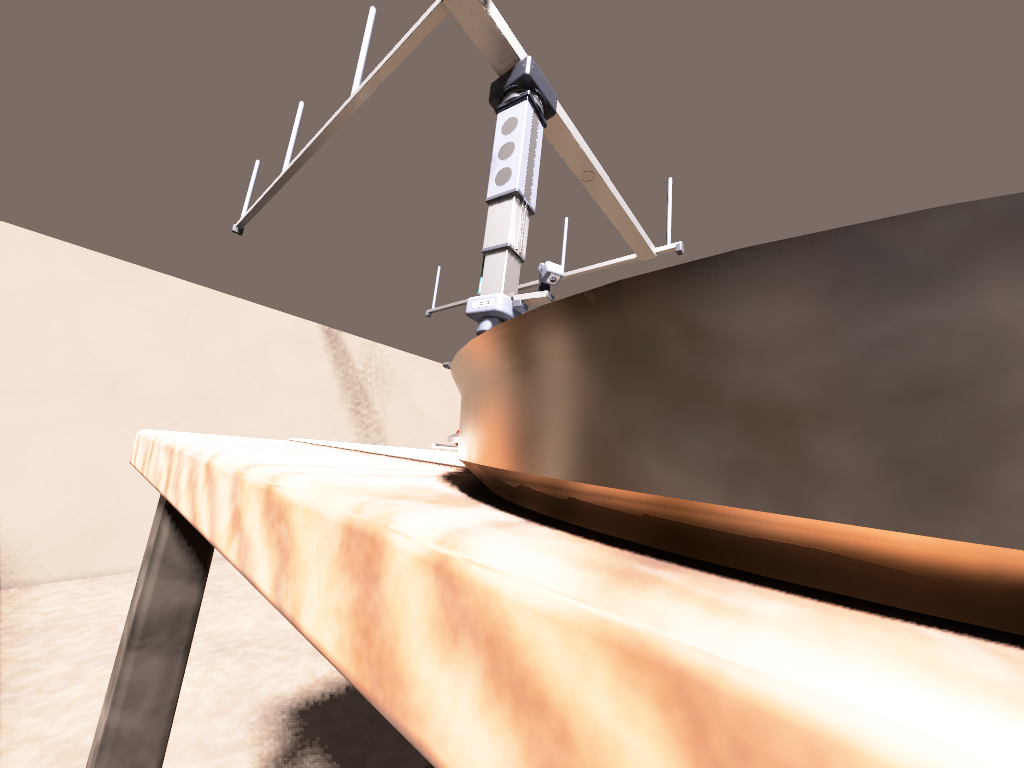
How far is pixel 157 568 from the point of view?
41.7cm

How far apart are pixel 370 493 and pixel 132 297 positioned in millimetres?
2710

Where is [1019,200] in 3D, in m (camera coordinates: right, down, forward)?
(0.070, -0.025, 0.050)

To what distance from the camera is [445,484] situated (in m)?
0.196

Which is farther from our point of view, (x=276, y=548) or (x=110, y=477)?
(x=110, y=477)

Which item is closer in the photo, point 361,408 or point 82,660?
point 82,660

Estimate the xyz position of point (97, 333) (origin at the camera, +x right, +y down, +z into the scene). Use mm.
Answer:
(-2100, -256, 1824)

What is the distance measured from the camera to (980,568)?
54 millimetres

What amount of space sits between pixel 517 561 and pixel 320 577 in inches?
3.19

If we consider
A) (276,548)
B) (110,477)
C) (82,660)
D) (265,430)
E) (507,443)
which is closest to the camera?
(507,443)

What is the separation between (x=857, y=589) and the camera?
0.069 meters

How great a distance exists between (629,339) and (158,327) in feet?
9.102

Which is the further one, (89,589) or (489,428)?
(89,589)

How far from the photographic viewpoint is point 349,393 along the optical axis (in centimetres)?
281.6

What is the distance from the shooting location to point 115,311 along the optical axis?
73.82 inches

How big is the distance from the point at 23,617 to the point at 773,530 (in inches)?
98.90

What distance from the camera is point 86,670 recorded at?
3.773 ft

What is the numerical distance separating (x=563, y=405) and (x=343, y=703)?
1.523m

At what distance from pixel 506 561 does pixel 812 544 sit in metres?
0.058

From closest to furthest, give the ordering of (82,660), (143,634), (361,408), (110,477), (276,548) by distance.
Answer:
(276,548)
(143,634)
(82,660)
(110,477)
(361,408)

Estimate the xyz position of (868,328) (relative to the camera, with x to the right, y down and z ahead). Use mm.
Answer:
(61, -9, 61)

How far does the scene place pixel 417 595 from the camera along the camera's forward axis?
8.9cm

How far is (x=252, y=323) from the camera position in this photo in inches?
92.07
